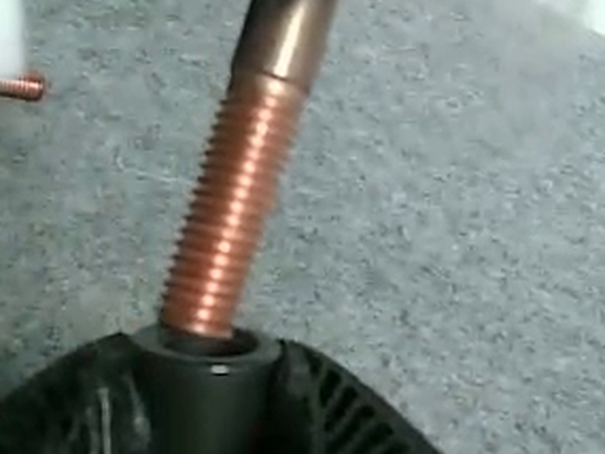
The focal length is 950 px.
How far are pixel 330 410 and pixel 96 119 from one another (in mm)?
213

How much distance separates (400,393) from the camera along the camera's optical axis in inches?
10.41

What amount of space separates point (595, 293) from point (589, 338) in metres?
0.021

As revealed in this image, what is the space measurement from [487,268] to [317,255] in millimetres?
58

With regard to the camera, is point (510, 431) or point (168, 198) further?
point (168, 198)

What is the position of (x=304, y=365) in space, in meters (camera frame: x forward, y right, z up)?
(0.119, 0.000, -0.017)

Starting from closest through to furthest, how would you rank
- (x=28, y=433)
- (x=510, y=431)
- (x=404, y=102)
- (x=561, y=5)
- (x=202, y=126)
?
(x=28, y=433)
(x=510, y=431)
(x=202, y=126)
(x=404, y=102)
(x=561, y=5)

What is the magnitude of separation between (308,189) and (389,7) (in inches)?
5.35

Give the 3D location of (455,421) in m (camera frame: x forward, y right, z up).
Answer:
(0.263, 0.041, -0.052)

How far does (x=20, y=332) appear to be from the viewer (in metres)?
0.241

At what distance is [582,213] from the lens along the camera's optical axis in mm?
349

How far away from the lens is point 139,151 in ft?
0.988

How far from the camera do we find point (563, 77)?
413 millimetres

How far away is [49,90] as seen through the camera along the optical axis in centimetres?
30.9

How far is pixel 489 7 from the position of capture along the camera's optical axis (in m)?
0.440

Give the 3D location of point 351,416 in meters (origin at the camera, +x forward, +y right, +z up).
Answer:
(0.111, 0.006, -0.022)

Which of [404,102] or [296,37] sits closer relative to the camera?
[296,37]

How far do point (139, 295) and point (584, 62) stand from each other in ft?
0.836

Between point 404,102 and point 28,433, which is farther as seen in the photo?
point 404,102

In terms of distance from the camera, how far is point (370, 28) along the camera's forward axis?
0.396 meters

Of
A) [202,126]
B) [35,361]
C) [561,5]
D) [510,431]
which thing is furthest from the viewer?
[561,5]

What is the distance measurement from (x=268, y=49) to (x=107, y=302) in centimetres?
15.7

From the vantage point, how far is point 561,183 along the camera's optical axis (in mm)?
357
